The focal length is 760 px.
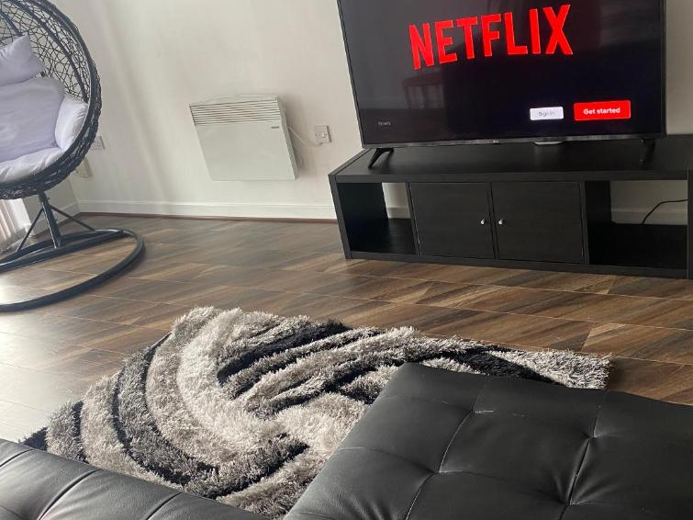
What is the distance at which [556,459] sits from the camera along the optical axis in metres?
1.36

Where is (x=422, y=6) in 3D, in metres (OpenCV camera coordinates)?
(0.30, -0.98, 2.96)

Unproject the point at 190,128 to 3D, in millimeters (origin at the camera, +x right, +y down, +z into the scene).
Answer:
(-874, -737, 4232)

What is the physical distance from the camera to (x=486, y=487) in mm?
1321

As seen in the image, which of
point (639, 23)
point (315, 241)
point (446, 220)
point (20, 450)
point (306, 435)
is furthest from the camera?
point (315, 241)

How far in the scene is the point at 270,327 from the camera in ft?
9.41

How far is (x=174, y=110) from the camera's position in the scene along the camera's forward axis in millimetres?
4236

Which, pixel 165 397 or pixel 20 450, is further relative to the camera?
pixel 165 397

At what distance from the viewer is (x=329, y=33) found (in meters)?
3.52

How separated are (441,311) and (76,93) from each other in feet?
8.35

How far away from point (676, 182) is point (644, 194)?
0.12 m

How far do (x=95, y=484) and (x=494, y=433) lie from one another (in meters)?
0.82

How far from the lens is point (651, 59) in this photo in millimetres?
2624

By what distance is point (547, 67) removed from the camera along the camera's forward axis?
2.82 metres

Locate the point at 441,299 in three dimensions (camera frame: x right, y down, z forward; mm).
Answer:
(367, 151, 2915)

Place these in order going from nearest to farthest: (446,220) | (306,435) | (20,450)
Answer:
(20,450) → (306,435) → (446,220)

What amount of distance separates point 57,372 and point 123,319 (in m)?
0.44

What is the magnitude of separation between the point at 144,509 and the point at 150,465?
0.80m

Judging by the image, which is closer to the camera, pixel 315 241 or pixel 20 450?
pixel 20 450

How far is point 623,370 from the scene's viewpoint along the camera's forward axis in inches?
89.1

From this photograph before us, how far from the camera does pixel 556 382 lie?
2.22 metres

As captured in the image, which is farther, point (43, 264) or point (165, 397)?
point (43, 264)

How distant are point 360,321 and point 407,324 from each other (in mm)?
192
